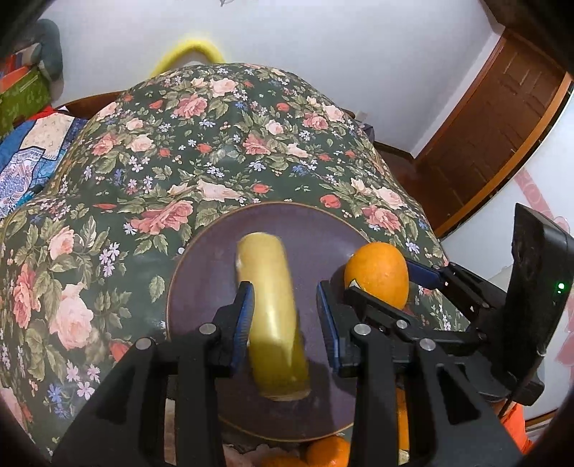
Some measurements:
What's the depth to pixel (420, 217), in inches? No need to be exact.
13 inches
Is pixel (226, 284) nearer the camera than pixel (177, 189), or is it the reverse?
Pixel (226, 284)
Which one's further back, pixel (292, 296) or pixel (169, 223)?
Pixel (169, 223)
